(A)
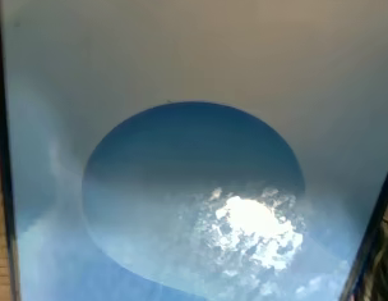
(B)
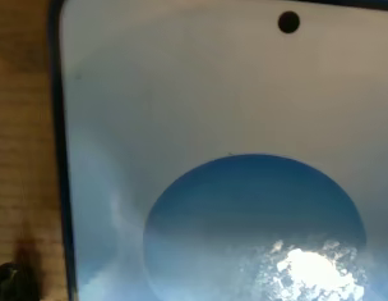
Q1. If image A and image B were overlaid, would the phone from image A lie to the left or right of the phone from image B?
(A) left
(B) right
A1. A

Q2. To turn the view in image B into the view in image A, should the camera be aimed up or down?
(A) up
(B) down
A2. B

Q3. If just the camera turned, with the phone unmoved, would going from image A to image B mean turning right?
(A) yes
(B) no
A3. B

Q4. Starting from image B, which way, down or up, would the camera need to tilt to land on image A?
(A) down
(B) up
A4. A

